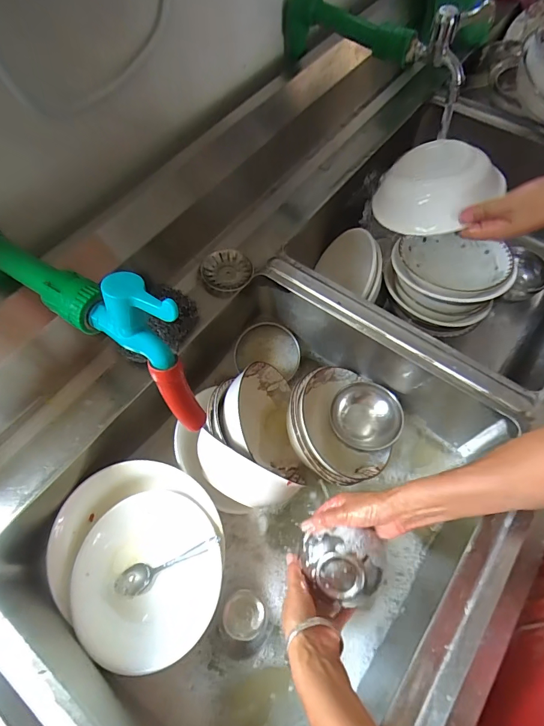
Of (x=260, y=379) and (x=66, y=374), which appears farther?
(x=260, y=379)

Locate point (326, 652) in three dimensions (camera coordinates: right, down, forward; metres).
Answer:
(0.055, 0.288, 0.393)

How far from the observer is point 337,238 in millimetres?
701

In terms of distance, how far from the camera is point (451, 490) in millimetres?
415

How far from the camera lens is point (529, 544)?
404mm

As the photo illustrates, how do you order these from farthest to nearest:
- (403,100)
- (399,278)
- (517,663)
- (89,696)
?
1. (403,100)
2. (399,278)
3. (517,663)
4. (89,696)

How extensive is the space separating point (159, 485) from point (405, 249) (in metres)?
0.538

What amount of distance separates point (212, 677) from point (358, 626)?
0.187 metres

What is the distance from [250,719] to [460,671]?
261mm

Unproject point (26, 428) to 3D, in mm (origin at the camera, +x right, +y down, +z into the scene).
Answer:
(-289, 77, 463)

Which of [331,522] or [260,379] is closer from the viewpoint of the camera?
[331,522]

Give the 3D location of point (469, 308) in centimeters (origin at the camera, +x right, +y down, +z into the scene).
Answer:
(31.4, -8.7, 62.6)

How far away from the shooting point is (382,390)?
0.603m

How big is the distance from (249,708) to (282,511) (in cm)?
22.2

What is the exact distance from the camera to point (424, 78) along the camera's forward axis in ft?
2.496

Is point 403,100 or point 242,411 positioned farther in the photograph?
point 403,100

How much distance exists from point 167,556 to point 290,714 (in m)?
0.230

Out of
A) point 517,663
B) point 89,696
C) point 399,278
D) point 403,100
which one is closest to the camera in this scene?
point 89,696

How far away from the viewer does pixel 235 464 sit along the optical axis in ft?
1.598

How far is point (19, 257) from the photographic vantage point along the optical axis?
326 millimetres

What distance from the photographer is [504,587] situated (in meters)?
0.388

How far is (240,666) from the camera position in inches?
18.94

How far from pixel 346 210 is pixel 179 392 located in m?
0.495
